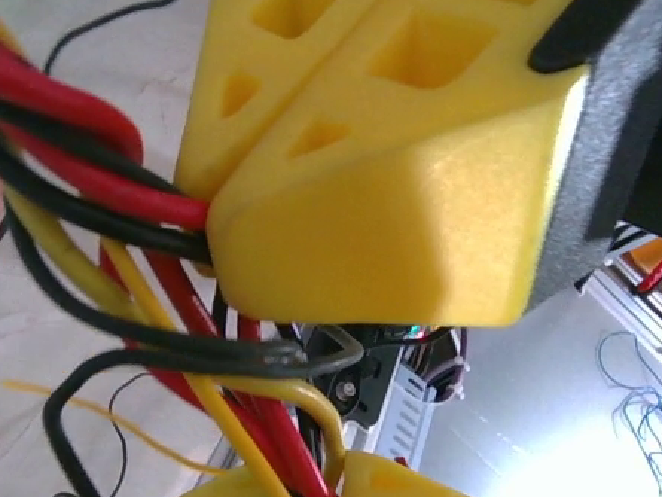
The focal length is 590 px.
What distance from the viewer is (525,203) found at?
55 millimetres

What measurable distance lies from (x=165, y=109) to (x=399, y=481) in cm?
40.5

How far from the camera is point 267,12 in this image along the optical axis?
0.228ft

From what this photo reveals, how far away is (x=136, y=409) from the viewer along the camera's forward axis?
32.0 cm

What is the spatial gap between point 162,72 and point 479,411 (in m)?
0.380

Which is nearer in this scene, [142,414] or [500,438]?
[142,414]

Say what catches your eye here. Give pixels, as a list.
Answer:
- thin flexible cables [72,110]

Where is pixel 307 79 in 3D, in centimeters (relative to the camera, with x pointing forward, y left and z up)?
(5.9, 0.2, 1.7)

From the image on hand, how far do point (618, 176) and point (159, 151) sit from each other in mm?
383

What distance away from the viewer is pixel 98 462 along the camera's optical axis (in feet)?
0.972

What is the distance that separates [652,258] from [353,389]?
59.8 centimetres

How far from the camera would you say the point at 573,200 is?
0.061 metres

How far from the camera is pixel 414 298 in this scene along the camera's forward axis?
0.199 ft

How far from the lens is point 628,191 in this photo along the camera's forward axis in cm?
7.7

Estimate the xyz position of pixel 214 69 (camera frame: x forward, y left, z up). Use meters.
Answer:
(0.065, 0.013, 0.020)

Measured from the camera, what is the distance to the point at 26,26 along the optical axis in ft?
1.287

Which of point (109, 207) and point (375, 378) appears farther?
point (375, 378)
